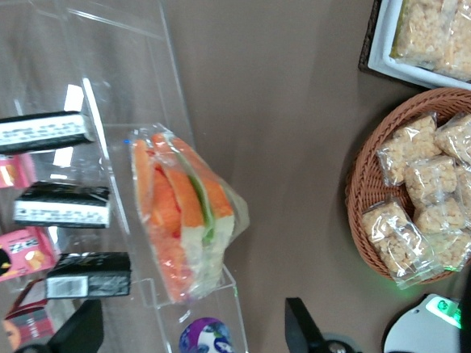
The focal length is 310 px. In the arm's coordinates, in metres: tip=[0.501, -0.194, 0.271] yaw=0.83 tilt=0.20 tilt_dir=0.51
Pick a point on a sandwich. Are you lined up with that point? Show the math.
Sandwich: at (184, 219)
Going straight down, the gripper lands at: (186, 259)
Gap right in the image ~ -0.002 m
Gap up in the image ~ 0.035 m
Image right, in the arm's axes = (cos(yaw), sin(yaw)) = (cos(0.83), sin(0.83)) = (0.675, 0.738)
Image up, in the arm's axes = (-sin(yaw), cos(yaw)) = (-0.738, 0.675)
Move = gap right * image right + gap up * image up = -0.002 * (0.675, 0.738) + 0.035 * (-0.738, 0.675) = (-0.027, 0.022) m
New position = tip + move = (0.501, -0.194) + (-0.027, 0.022) = (0.474, -0.172) m
Distance to move = sqrt((-0.027)**2 + 0.022**2) = 0.035 m
Lined up (within 0.02 m)? 0.035 >= 0.02, so no
